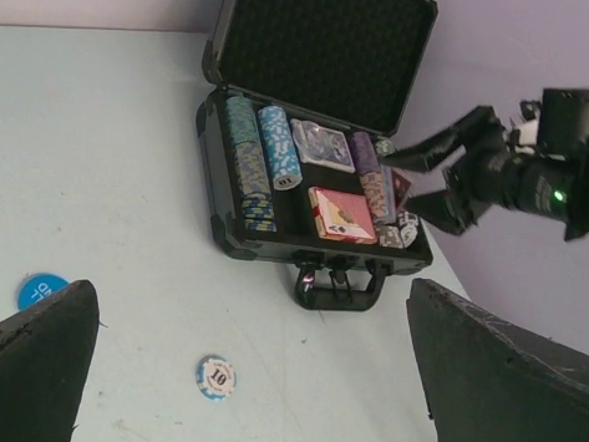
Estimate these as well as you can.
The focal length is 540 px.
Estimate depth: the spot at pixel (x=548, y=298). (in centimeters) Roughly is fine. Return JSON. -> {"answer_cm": 84}
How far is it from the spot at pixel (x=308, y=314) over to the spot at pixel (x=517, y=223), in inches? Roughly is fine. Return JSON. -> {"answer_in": 16}
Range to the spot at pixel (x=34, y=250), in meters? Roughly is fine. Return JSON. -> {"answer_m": 0.47}
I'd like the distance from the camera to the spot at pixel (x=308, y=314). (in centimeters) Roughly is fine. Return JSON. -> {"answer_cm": 64}
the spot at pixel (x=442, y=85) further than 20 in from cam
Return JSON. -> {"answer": true}
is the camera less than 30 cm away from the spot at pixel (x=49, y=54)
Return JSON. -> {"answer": false}
